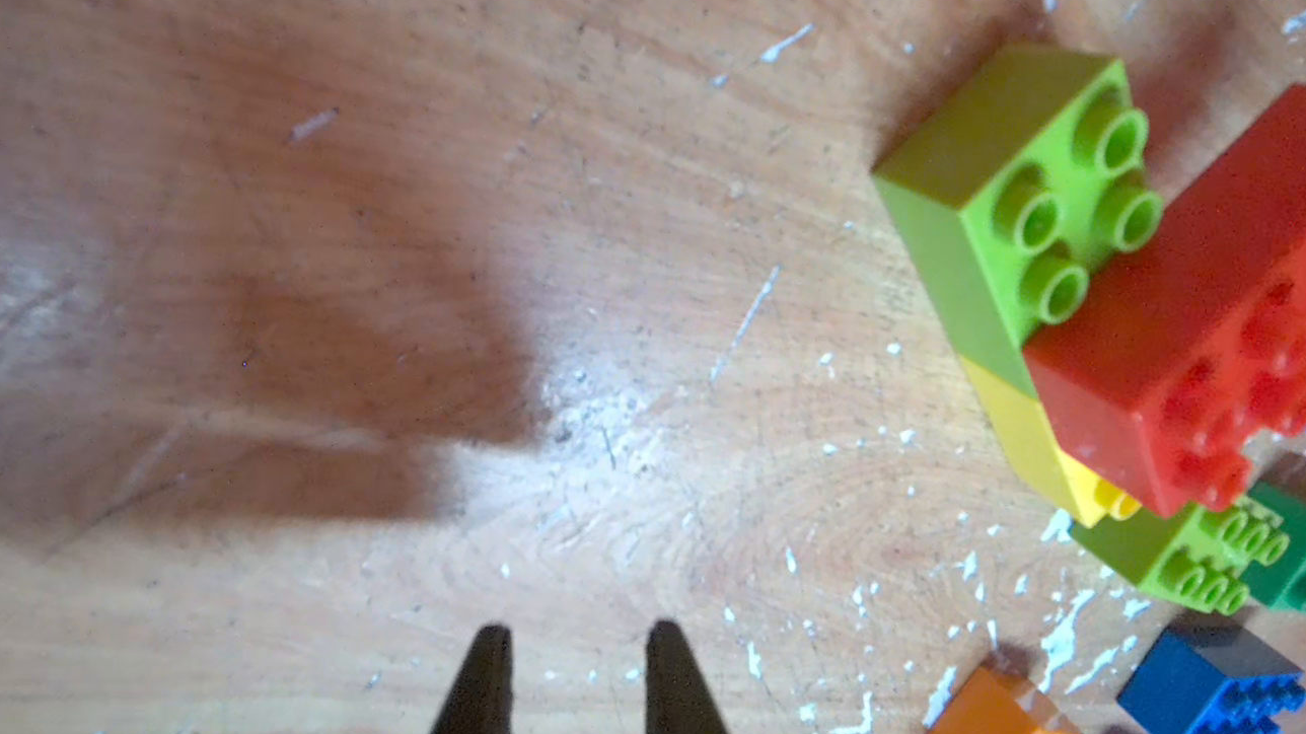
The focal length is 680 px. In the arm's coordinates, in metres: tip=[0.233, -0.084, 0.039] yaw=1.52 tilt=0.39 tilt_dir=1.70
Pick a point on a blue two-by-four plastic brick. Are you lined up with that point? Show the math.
Blue two-by-four plastic brick: pixel (1212, 687)
Going straight down, the gripper lands at: (520, 532)
Error right in the picture ~ 0.222 m
Error up in the picture ~ -0.118 m
Picture right, in the arm's axes = (cos(yaw), sin(yaw)) = (cos(1.52), sin(1.52)) = (0.051, 0.999)
Picture up, in the arm's axes = (-sin(yaw), cos(yaw)) = (-0.999, 0.051)
Move = error right * picture right + error up * picture up = 0.222 * (0.051, 0.999) + (-0.118) * (-0.999, 0.051) = (0.129, 0.216) m
Goal = tip + move = (0.233, -0.084) + (0.129, 0.216) = (0.362, 0.132) m
Length of the move = sqrt(0.129**2 + 0.216**2) = 0.252 m
Lined up (within 0.02 m)? 0.252 >= 0.02, so no
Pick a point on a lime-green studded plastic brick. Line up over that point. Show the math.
Lime-green studded plastic brick: pixel (1016, 194)
Going straight down, the gripper lands at: (520, 532)
Error right in the picture ~ 0.071 m
Error up in the picture ~ 0.055 m
Picture right, in the arm's axes = (cos(yaw), sin(yaw)) = (cos(1.52), sin(1.52)) = (0.051, 0.999)
Picture up, in the arm's axes = (-sin(yaw), cos(yaw)) = (-0.999, 0.051)
Move = error right * picture right + error up * picture up = 0.071 * (0.051, 0.999) + 0.055 * (-0.999, 0.051) = (-0.051, 0.074) m
Goal = tip + move = (0.233, -0.084) + (-0.051, 0.074) = (0.182, -0.010) m
Length of the move = sqrt((-0.051)**2 + 0.074**2) = 0.090 m
Already lined up (within 0.02 m)? 0.090 >= 0.02, so no
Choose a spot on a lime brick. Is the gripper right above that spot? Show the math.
Lime brick: pixel (1185, 557)
Going straight down, the gripper lands at: (520, 532)
Error right in the picture ~ 0.163 m
Error up in the picture ~ -0.043 m
Picture right, in the arm's axes = (cos(yaw), sin(yaw)) = (cos(1.52), sin(1.52)) = (0.051, 0.999)
Picture up, in the arm's axes = (-sin(yaw), cos(yaw)) = (-0.999, 0.051)
Move = error right * picture right + error up * picture up = 0.163 * (0.051, 0.999) + (-0.043) * (-0.999, 0.051) = (0.051, 0.161) m
Goal = tip + move = (0.233, -0.084) + (0.051, 0.161) = (0.284, 0.077) m
Length of the move = sqrt(0.051**2 + 0.161**2) = 0.169 m
Lined up (within 0.02 m)? 0.169 >= 0.02, so no
